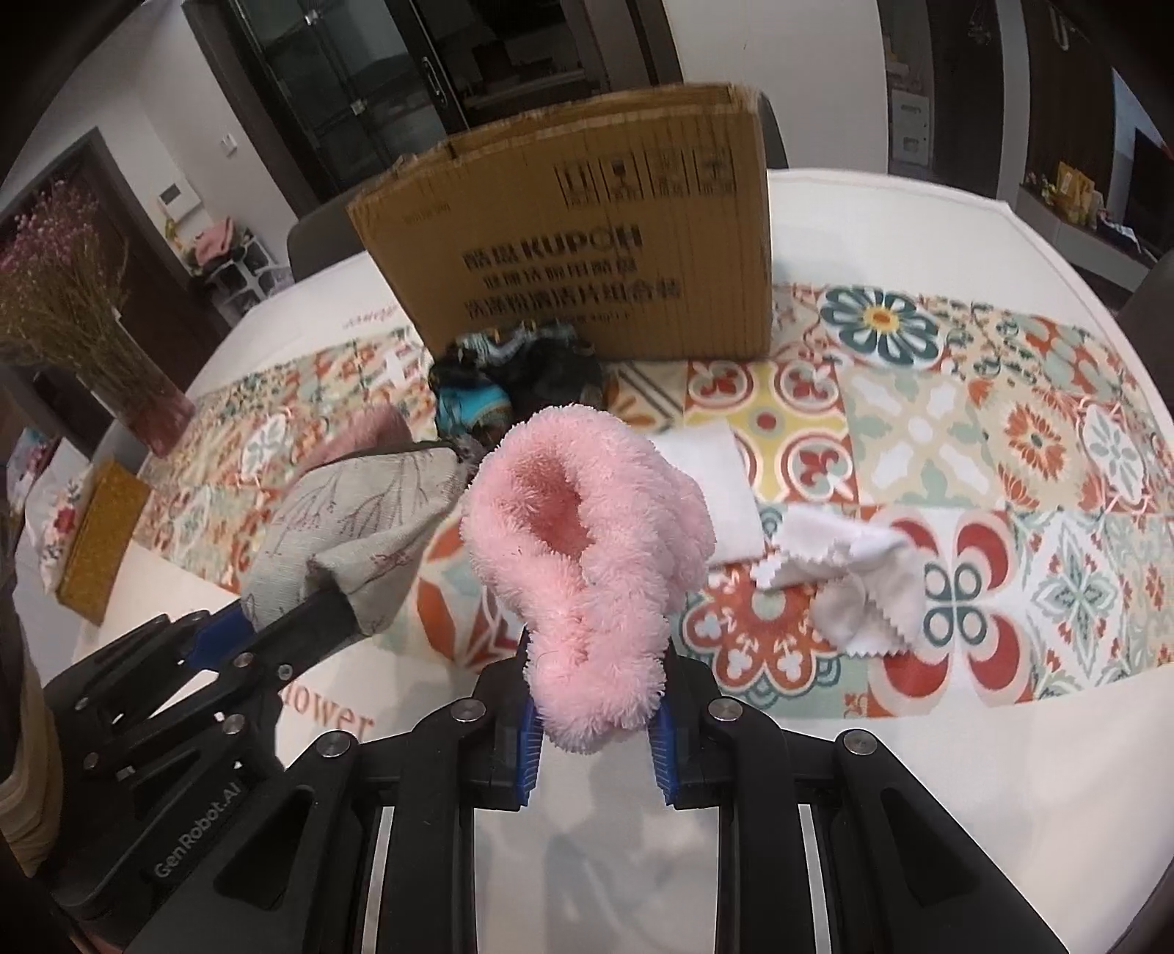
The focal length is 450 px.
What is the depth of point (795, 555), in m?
0.180
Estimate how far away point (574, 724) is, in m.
0.077
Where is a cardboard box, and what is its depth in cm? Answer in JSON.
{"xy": [617, 216], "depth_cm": 18.4}
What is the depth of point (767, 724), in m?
0.072
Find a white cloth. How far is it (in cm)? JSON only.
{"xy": [870, 601], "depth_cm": 15.2}
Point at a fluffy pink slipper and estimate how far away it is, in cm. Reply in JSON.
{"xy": [593, 538], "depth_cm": 9.4}
